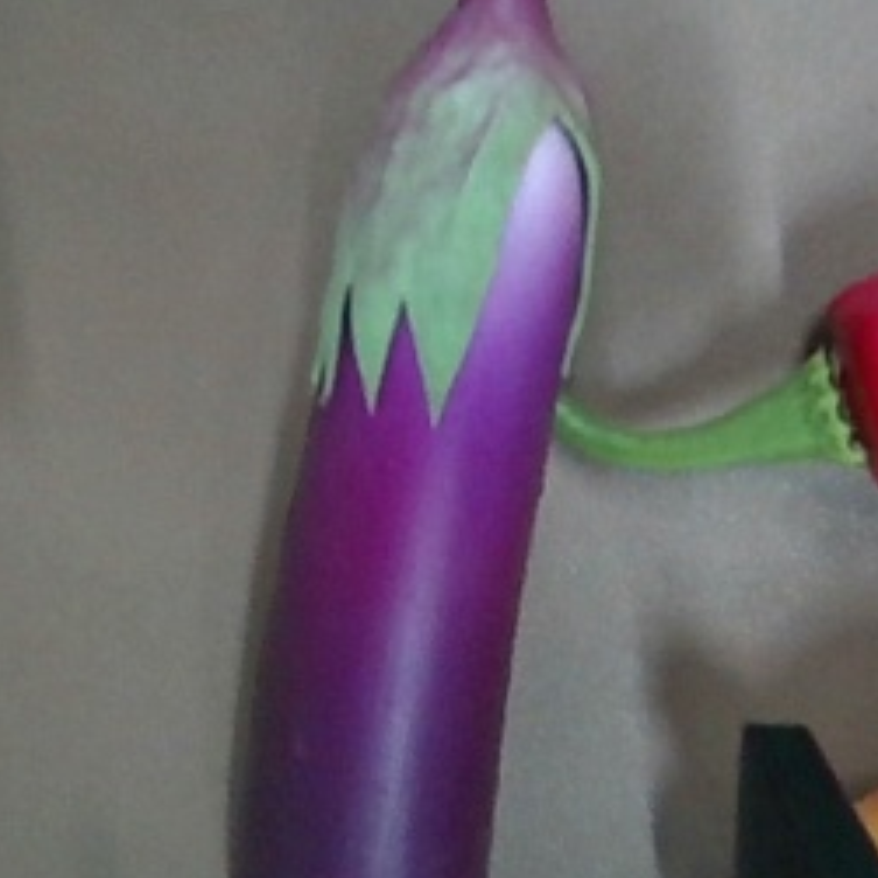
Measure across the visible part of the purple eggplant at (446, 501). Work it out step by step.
Actual size: about 3.3 cm
Edge pixels: (298, 483), (534, 512)
Apparent size = sqrt((534 - 298)^2 + (512 - 483)^2) = 238 px
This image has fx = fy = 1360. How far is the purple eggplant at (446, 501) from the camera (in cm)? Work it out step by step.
Distance from the camera = focal length * actual size / apparent size = 1360 * 3.3 / 238 = 18.9 cm
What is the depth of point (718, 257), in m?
0.213
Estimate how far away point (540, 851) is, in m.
0.229
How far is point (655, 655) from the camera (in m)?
0.223
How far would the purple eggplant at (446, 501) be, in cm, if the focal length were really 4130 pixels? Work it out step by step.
Distance from the camera = focal length * actual size / apparent size = 4130 * 3.3 / 238 = 57.3 cm
